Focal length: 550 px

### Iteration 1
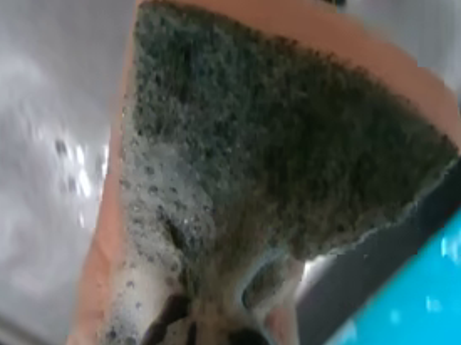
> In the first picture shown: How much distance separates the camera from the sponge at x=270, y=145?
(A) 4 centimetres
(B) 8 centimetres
B

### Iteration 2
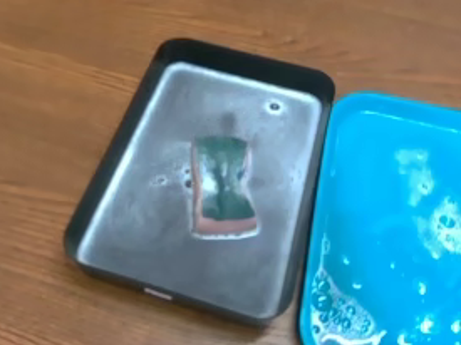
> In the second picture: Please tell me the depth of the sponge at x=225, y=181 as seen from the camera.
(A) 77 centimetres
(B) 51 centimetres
B
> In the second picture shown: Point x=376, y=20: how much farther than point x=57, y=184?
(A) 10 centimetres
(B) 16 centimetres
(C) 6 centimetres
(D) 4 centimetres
B
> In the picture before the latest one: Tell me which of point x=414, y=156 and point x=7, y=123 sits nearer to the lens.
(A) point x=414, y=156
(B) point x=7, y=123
A
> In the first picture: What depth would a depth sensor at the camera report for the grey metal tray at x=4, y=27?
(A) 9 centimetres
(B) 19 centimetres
B
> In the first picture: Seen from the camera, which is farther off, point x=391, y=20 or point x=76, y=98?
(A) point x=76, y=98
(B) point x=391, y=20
A
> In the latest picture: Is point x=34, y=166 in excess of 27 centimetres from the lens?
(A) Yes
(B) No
A
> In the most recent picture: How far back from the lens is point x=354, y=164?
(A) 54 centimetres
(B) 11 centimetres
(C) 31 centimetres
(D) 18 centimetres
A
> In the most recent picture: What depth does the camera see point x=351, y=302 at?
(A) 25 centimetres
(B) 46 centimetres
B
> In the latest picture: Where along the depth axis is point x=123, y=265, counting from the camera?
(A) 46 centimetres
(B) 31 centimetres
A
